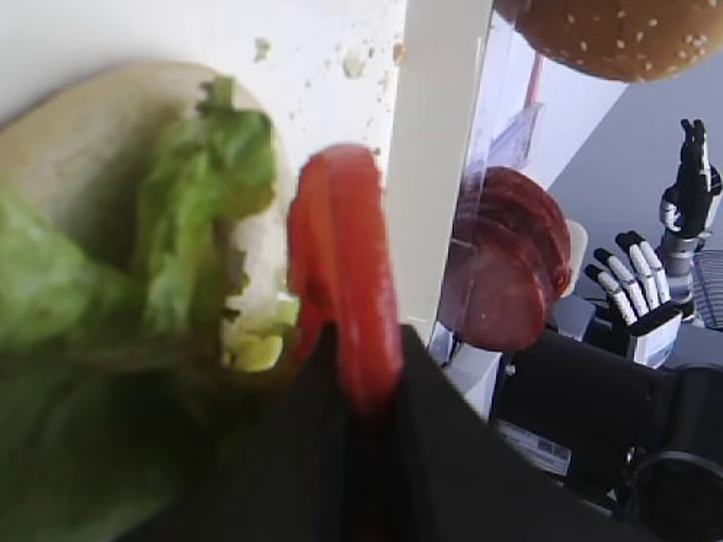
1. Can you measure the spot at (653,449) to the slice at (345,273)?
around 390 millimetres
2. Can you measure the spot at (371,308) to the leaf at (195,201)?
around 27 millimetres
3. Can you measure the spot at (25,228) to the spot at (48,169)?
around 21 millimetres
4. Can you measure the spot at (163,316) to the spot at (669,260)?
around 1177 millimetres
5. Quick one: depth of the slice at (345,273)?
around 96 millimetres
6. camera to the leaf at (195,201) distance pls
around 90 millimetres
